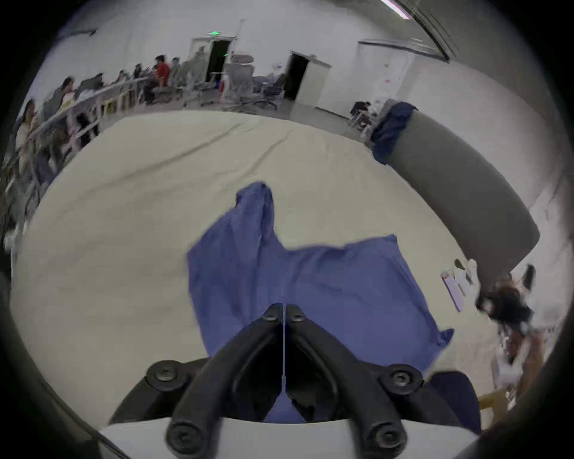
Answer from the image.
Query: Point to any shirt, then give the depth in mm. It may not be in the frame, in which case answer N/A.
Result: [311, 285], 299 millimeters
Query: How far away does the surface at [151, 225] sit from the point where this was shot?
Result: The depth is 281 millimeters.
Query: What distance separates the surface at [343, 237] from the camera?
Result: 410 millimeters, roughly.
